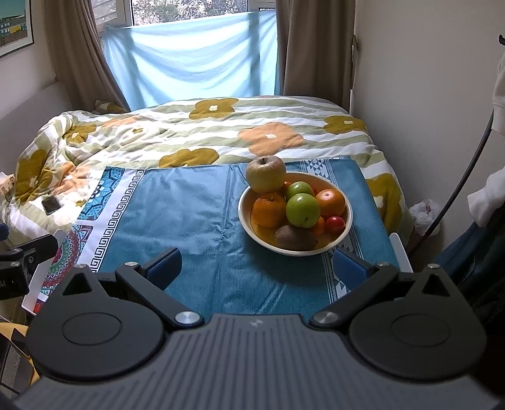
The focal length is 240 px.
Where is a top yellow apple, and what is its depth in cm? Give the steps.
Location: (266, 174)
Edge pixels: (246, 178), (286, 171)
Size in pixels = sqrt((286 - 246)^2 + (178 - 171)^2) = 41 px
Real size ≈ 7.2 cm
Distance = focal length * real size / size in pixels = 240 * 7.2 / 41 = 42.1 cm
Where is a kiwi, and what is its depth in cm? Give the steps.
Location: (295, 237)
Edge pixels: (275, 234), (316, 244)
Size in pixels = sqrt((316 - 275)^2 + (244 - 234)^2) = 42 px
Real size ≈ 6.6 cm
Distance = focal length * real size / size in pixels = 240 * 6.6 / 42 = 37.7 cm
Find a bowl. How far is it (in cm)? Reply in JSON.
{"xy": [245, 218], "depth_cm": 40.1}
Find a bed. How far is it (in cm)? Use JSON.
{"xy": [221, 132], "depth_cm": 108.7}
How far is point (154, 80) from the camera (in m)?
1.55
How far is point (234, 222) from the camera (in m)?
0.43
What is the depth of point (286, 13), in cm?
119.0
